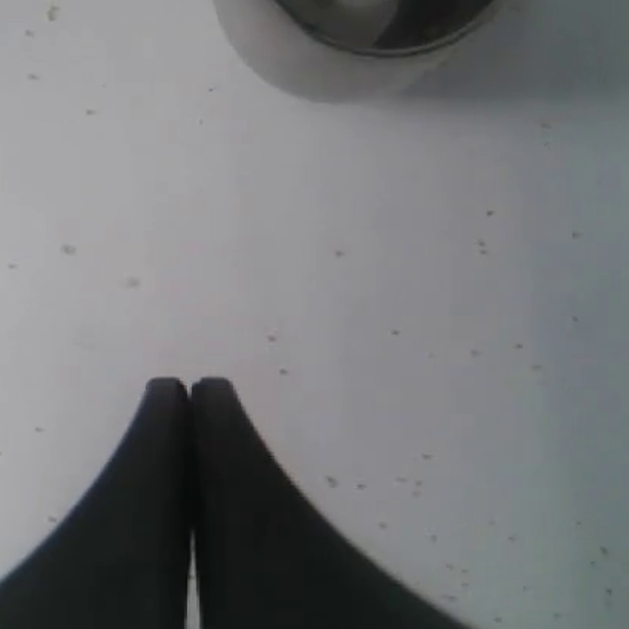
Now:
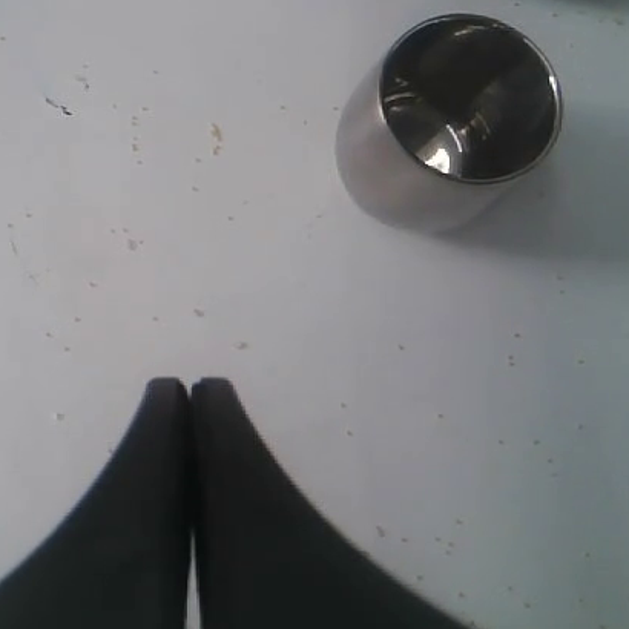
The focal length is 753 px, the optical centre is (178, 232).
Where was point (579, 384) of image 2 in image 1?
[571, 262]
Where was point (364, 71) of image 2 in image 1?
out of view
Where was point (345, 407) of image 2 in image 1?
[269, 339]
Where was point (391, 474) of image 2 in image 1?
[333, 413]
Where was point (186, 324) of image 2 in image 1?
[50, 267]
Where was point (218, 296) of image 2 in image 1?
[87, 223]
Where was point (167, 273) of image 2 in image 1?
[15, 203]
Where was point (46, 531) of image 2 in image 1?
out of view
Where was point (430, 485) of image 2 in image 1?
[382, 419]
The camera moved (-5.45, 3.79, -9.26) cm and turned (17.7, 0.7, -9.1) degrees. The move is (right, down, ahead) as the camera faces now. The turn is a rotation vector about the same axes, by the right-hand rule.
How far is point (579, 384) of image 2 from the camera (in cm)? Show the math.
In image 1: (571, 262)
Lens distortion: small
Without the rotation = (571, 262) rotated by (-17.7, -0.7, 9.1) degrees = (559, 572)
Disparity in y = 572 - 384 = 188 px
Pixels from centre = 572 - 232 = 340 px
Depth = (focal length * move down - pixels from centre * move ahead) / disparity = (753 * 3.79 - 340 * (-9.26)) / 188 = (2853.87 - (-3148.4)) / 188 = 6002.27 / 188 = 31.9 cm
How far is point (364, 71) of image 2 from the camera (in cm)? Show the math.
In image 1: out of view, so can't triangulate
Depth: about 35.7 cm
